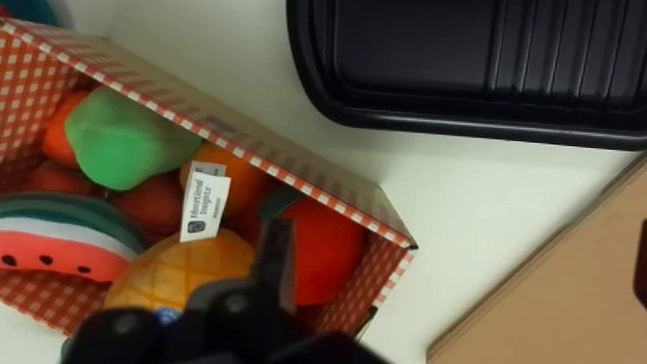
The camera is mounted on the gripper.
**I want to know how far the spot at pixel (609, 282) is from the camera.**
0.439 meters

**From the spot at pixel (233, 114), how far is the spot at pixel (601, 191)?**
0.252 meters

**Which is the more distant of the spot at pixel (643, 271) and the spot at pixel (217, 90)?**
The spot at pixel (217, 90)

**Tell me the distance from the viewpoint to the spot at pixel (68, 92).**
0.428 meters

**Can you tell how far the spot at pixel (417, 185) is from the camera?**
0.443 meters

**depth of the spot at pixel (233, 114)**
0.423 meters

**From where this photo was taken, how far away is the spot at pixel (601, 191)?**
0.422 meters

